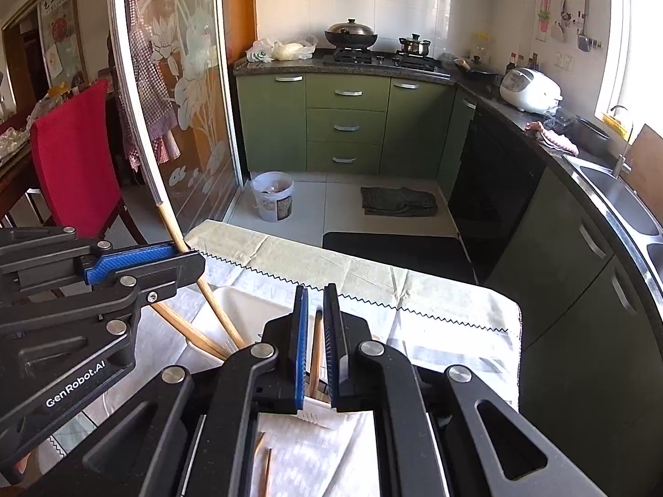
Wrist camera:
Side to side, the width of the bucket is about 22.3 centimetres.
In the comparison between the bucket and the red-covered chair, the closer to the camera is the red-covered chair.
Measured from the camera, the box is 22.8 centimetres away.
